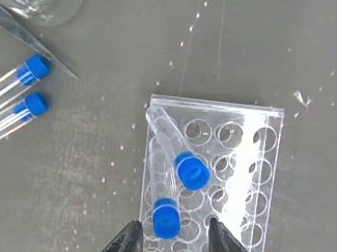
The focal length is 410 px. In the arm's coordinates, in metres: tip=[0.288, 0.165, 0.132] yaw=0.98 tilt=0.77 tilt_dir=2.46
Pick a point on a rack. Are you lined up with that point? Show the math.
Rack: pixel (255, 191)
Going straight down, the gripper lands at: (170, 210)
Gap right in the image ≈ 0.060 m
Gap up in the image ≈ -0.004 m
Image right, in the arm's axes = (cos(yaw), sin(yaw)) = (cos(0.98), sin(0.98)) = (0.557, 0.830)
Image up, in the arm's axes = (-sin(yaw), cos(yaw)) = (-0.830, 0.557)
Move = gap right × image right + gap up × image up = 0.060 × (0.557, 0.830) + (-0.004) × (-0.830, 0.557) = (0.037, 0.048) m
Goal = tip + move = (0.288, 0.165) + (0.037, 0.048) = (0.325, 0.213) m
Distance to move = √(0.037² + 0.048²) = 0.061 m
Lined up (within 0.02 m)? 0.061 ≥ 0.02, so no
